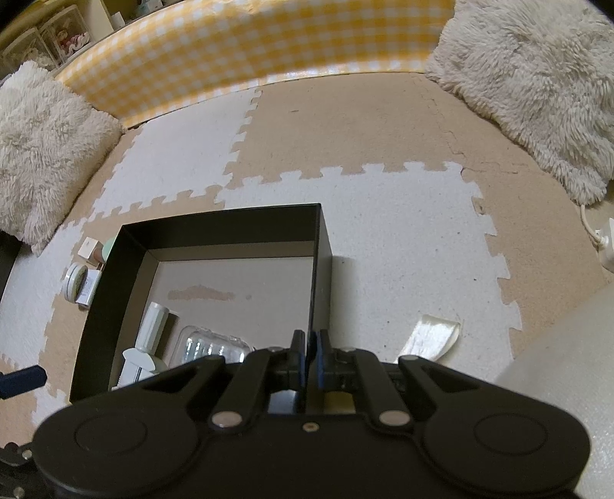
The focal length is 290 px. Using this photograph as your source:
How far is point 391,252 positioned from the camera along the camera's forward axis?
0.248 metres

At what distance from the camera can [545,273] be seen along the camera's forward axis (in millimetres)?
207

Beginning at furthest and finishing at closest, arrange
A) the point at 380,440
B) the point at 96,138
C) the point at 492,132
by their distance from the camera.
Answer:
the point at 96,138 > the point at 492,132 > the point at 380,440

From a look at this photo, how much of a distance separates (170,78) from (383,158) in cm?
47.1

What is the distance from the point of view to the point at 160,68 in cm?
40.3

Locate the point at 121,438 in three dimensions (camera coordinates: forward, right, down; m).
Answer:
(0.039, -0.038, 0.034)

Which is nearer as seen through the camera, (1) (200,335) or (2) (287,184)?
(1) (200,335)

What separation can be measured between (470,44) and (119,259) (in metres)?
0.514

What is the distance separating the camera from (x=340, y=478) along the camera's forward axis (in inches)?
1.51

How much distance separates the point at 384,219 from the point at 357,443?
0.240m

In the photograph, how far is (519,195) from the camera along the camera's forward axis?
254 millimetres

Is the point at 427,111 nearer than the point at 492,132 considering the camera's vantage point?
No

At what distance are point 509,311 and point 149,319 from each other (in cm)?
31.5

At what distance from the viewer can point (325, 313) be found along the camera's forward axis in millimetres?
206

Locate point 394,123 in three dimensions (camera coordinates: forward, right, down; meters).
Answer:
(0.344, 0.110, -0.195)

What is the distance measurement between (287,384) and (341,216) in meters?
0.208

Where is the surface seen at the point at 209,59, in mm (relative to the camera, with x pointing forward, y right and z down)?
(407, -196, -388)

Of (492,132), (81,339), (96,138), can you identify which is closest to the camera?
(81,339)

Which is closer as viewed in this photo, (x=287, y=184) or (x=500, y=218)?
(x=500, y=218)

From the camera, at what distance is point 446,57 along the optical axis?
333mm

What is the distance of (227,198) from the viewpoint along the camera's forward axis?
32.1 cm

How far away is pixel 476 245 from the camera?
0.771 ft

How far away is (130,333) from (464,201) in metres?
0.365
